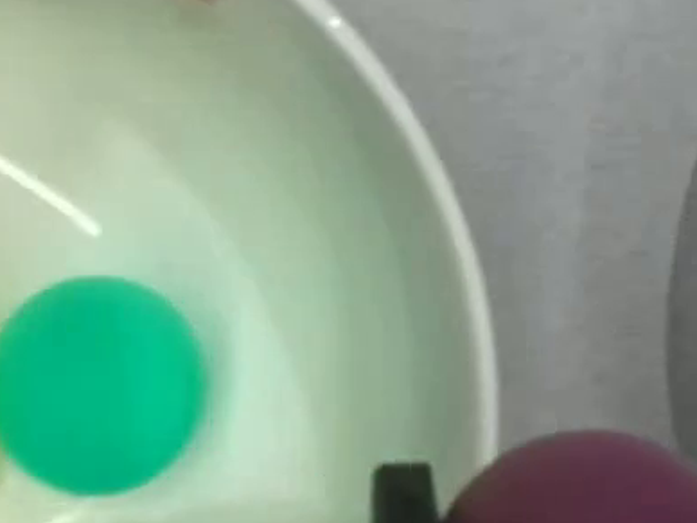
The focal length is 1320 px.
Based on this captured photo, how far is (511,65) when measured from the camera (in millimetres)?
267

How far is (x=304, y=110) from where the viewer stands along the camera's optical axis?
0.697 feet

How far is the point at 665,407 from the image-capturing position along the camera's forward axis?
27.8 centimetres

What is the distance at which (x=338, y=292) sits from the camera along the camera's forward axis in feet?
0.754

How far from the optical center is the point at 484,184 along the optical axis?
10.59 inches

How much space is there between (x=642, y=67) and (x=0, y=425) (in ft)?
0.470

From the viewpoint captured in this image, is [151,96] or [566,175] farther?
[566,175]

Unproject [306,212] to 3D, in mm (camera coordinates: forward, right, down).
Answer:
(229, -7, -8)

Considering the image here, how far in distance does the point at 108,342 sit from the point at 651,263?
0.374ft

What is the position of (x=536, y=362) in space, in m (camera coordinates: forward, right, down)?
(0.274, 0.039, 0.021)

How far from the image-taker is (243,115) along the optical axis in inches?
9.01

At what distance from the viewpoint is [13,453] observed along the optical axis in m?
0.235

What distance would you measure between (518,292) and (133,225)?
3.14 inches

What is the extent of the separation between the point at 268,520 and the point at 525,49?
0.106 metres

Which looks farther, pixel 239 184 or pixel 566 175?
pixel 566 175

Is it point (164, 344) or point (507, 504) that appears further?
point (164, 344)

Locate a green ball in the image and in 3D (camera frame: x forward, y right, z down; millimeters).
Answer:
(96, 383), at (230, -44, 22)

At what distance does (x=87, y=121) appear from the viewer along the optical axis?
0.801ft
